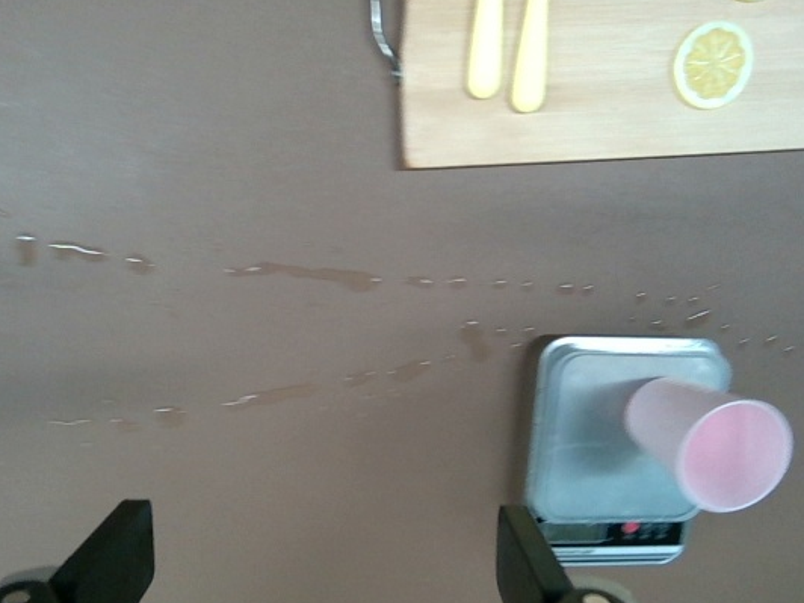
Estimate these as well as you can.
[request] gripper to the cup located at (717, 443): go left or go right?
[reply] right
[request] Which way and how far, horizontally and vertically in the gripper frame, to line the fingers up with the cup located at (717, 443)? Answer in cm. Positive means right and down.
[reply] (23.5, 3.6)
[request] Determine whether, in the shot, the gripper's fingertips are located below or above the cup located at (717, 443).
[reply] below
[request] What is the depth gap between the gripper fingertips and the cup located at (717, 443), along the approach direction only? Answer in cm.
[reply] 20.2
